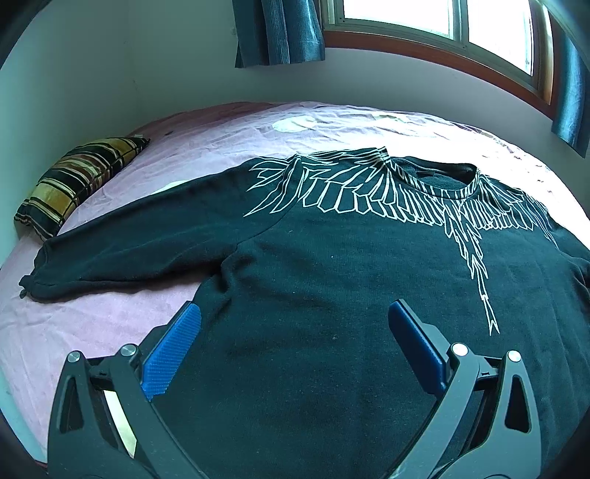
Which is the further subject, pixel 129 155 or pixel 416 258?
pixel 129 155

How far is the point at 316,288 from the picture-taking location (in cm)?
19.0

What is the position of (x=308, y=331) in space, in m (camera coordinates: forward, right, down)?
(0.163, 0.011, 0.070)

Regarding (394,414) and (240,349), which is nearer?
(394,414)

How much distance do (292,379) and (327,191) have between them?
0.226 metres

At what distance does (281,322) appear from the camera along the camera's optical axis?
170mm

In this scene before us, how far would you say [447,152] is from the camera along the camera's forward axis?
1.324ft

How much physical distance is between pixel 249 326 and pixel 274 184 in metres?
0.207

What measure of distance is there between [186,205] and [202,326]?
18.4 cm

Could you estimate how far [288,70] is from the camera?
25.37 inches

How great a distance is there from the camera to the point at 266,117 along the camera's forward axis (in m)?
0.543

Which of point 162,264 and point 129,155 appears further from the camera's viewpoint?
point 129,155

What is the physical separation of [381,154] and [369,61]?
55.3 cm

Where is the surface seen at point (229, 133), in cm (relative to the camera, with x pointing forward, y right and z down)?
(48.8, -15.6, -25.2)

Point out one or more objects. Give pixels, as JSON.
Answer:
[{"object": "striped pillow", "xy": [74, 184]}, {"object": "pink bedsheet", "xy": [92, 324]}]

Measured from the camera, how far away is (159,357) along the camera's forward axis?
64mm

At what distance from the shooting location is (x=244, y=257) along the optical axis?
0.208 meters

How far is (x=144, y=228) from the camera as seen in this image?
25.8cm
